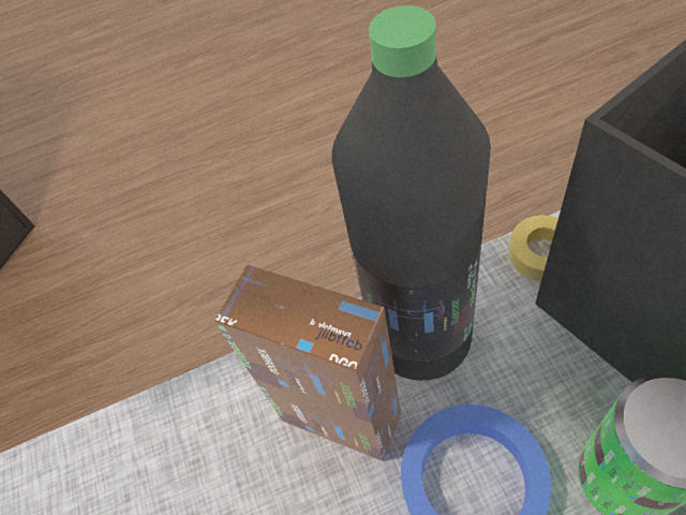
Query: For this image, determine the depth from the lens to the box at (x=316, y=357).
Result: Estimated at 326 mm.
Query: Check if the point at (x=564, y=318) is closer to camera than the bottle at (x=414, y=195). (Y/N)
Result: N
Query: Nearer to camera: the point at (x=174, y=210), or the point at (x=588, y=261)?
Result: Going with the point at (x=588, y=261).
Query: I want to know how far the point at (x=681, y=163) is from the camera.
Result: It's about 531 mm away.
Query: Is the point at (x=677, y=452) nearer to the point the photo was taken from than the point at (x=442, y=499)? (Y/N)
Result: Y
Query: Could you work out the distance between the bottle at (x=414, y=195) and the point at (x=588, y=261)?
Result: Best guess: 186 mm.
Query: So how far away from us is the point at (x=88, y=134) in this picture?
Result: Somewhere near 1716 mm.
